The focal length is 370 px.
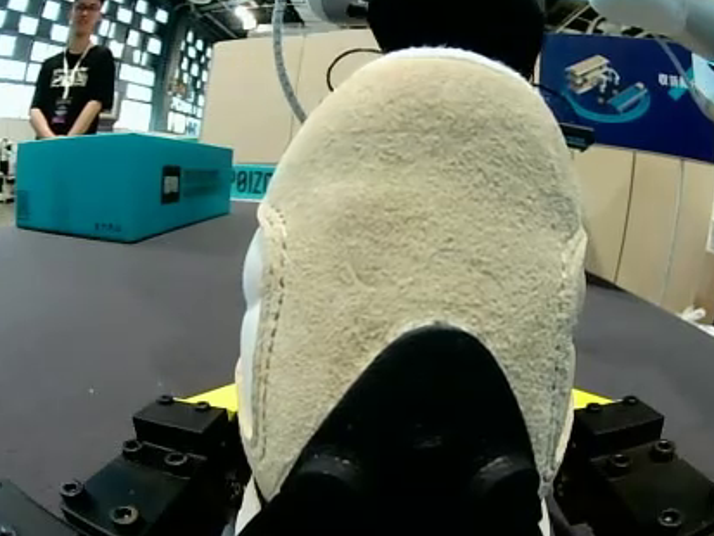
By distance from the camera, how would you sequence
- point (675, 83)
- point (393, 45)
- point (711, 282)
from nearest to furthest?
point (393, 45) < point (675, 83) < point (711, 282)

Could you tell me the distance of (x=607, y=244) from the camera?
201.1cm

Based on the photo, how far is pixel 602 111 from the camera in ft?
4.74

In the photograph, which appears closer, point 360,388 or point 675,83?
point 360,388

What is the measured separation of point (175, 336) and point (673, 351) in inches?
14.14

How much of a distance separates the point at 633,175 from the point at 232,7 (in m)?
7.78

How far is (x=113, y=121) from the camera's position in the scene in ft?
7.99

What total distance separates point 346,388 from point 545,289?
0.04 meters

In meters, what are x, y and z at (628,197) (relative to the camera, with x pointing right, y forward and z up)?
(1.783, 1.899, 0.441)

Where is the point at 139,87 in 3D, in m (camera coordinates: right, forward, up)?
(-4.318, 5.492, 3.307)

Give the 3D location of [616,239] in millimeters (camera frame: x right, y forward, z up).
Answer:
(1714, 1985, 165)

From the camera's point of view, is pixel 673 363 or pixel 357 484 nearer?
pixel 357 484

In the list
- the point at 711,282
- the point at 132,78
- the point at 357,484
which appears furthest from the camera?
the point at 132,78

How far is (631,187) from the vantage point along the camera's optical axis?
6.152 ft

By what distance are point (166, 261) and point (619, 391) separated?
40.9cm

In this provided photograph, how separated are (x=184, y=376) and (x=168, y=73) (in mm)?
7885

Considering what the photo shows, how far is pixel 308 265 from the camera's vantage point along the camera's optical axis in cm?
5.8

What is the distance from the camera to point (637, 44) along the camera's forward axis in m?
1.22

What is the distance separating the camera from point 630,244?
6.424 feet

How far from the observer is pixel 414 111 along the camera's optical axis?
5.2 centimetres

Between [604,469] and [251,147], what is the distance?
2.74m

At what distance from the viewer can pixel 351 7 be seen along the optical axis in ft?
0.59
